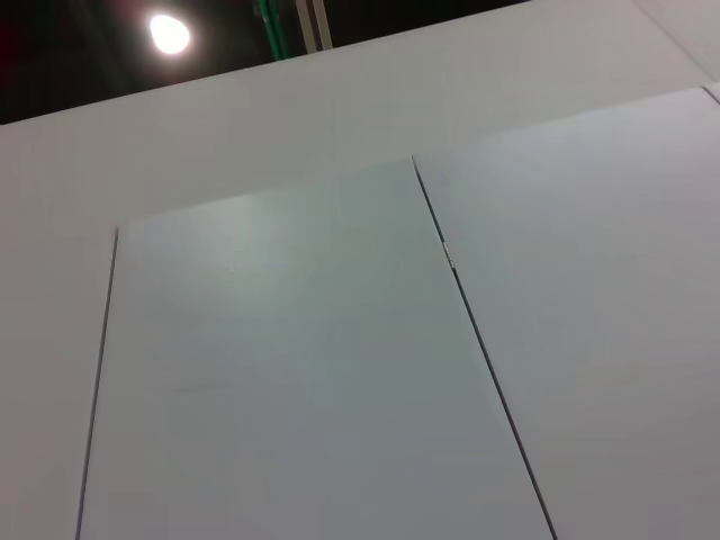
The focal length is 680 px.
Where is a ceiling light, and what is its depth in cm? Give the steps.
Pixel: (171, 34)
Endpoints: (151, 34), (189, 34)
Apparent size = 189 − 151 = 38 px
True size ≈ 15.7 cm
Distance = focal length × true size ÷ apparent size = 680 × 15.7 ÷ 38 = 280.9 cm
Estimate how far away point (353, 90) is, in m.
1.08
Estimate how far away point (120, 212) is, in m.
0.94
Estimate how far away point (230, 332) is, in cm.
75.0
